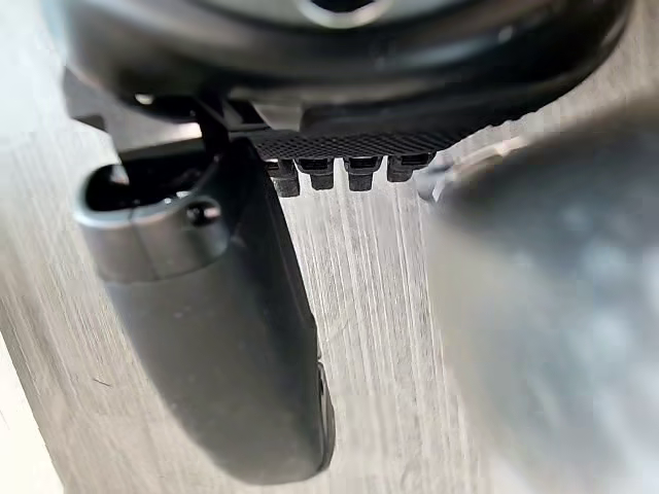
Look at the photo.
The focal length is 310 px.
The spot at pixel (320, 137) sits 6.7 cm from the camera.
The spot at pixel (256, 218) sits 5.5 cm from the camera.
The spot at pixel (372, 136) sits 6.9 cm from the camera.
